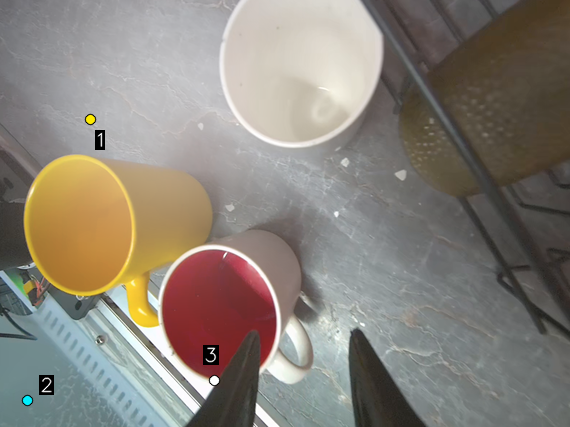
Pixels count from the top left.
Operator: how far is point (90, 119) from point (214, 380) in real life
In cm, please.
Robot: 26.9 cm
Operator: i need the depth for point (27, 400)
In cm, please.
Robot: 30.9 cm
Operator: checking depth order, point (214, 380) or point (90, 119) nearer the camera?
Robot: point (214, 380)
